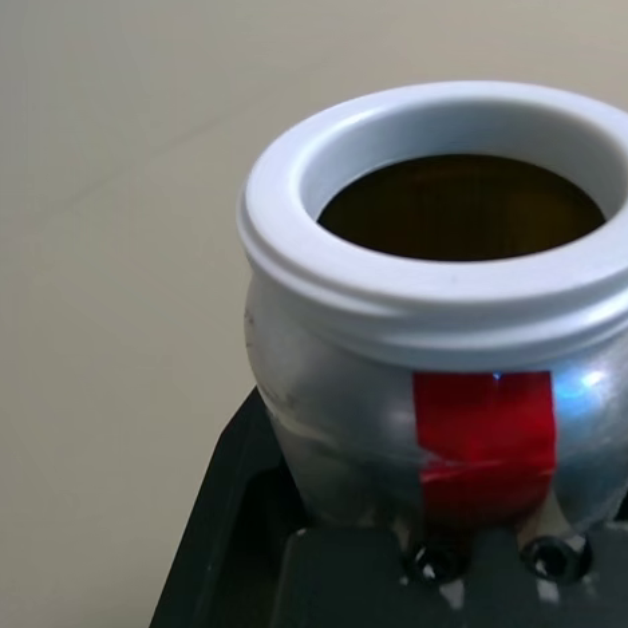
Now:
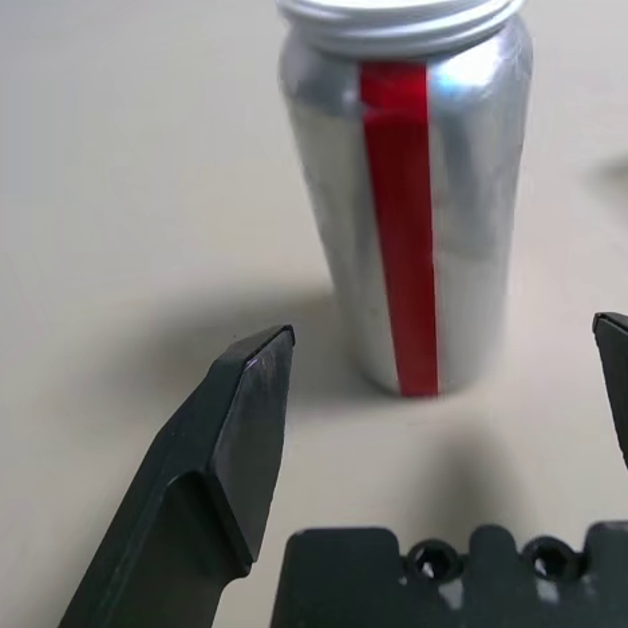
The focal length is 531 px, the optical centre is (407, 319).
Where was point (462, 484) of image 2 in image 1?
out of view
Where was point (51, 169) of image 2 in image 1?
out of view
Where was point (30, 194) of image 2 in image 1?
out of view
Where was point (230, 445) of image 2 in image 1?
on the gripper
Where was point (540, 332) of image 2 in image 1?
out of view
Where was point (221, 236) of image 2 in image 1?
out of view
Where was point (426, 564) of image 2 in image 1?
on the gripper
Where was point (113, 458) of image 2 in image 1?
out of view
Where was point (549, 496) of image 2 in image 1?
out of view
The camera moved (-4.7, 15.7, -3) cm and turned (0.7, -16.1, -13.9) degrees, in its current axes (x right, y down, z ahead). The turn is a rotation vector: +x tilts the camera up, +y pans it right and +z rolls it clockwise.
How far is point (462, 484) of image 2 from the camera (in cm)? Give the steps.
In image 1: out of view, so can't triangulate
Depth: about 15.1 cm
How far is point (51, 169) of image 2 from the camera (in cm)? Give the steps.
In image 1: out of view, so can't triangulate
Depth: about 27.1 cm
